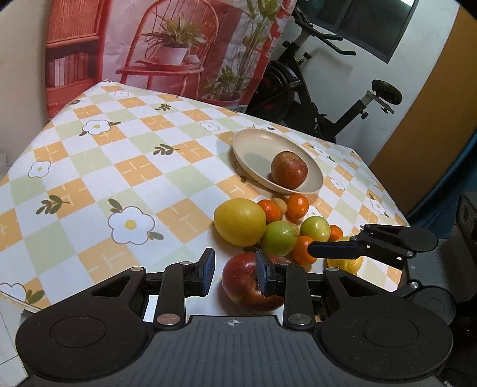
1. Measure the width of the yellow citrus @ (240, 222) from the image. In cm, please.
6.0cm
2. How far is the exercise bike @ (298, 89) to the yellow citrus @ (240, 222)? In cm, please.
135.1cm
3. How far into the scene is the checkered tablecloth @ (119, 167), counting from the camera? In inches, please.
11.6in
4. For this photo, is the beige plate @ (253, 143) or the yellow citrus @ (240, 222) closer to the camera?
the yellow citrus
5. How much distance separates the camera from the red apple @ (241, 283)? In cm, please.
18.0cm
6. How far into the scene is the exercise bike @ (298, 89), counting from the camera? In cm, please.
128.5cm
